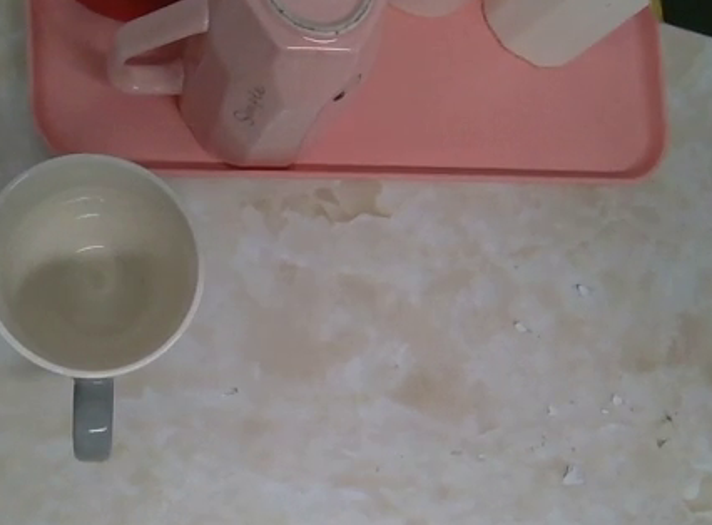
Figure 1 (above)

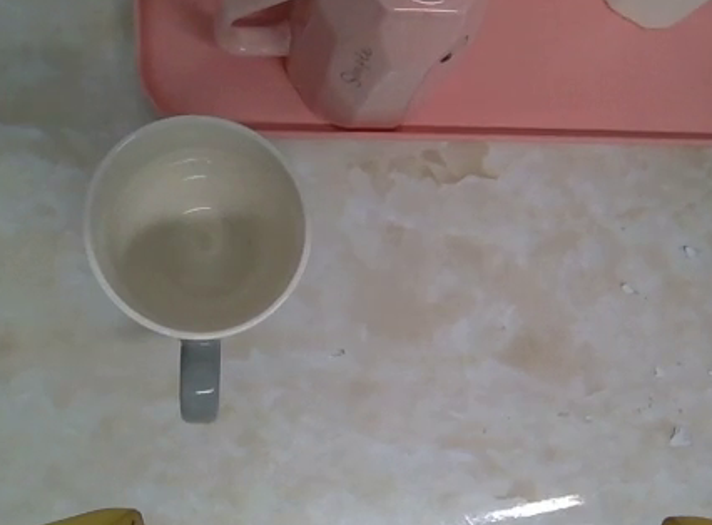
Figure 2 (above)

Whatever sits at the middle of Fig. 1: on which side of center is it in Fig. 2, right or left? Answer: right
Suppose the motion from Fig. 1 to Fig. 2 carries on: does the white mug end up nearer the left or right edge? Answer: right
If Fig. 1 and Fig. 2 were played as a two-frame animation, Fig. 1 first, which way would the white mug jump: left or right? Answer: right
